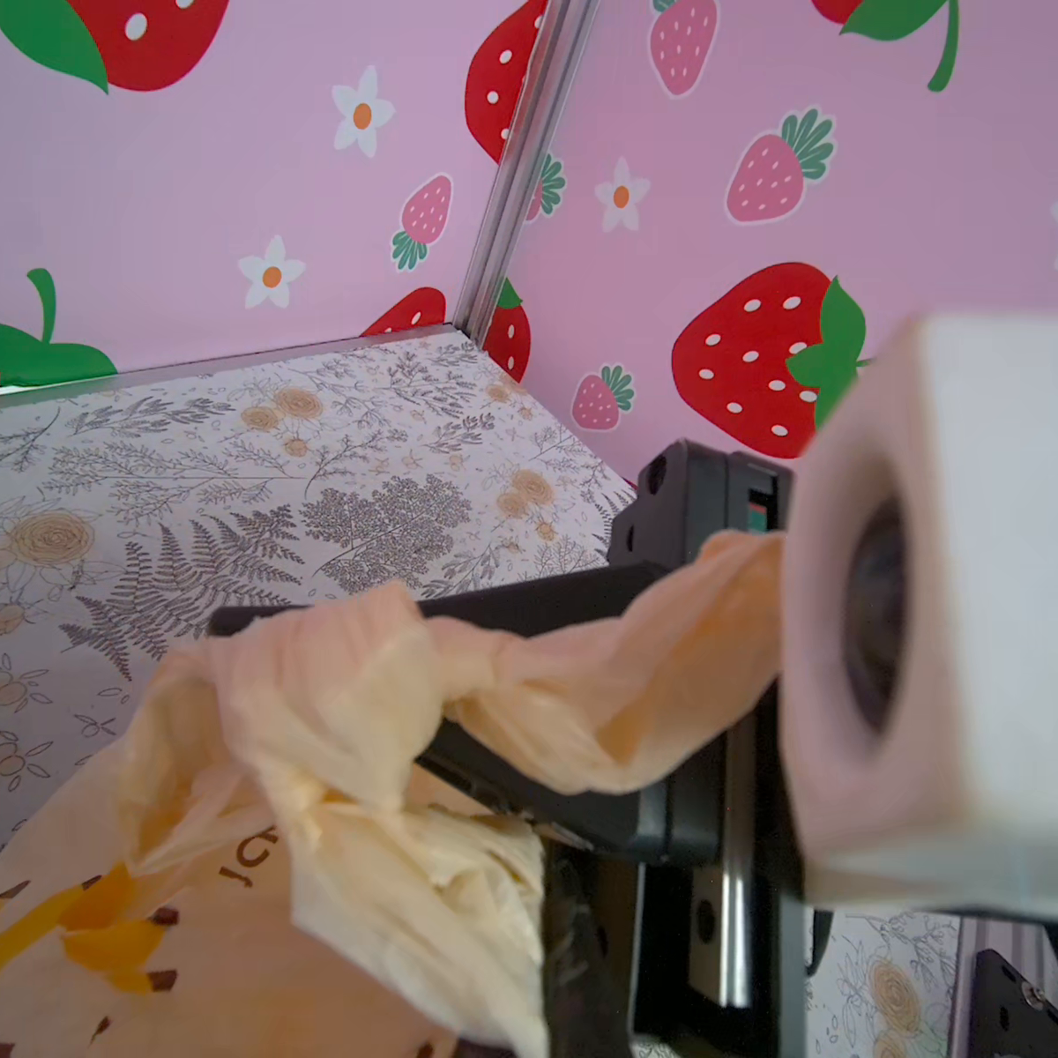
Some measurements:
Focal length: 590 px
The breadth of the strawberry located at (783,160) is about 6.0 centimetres.
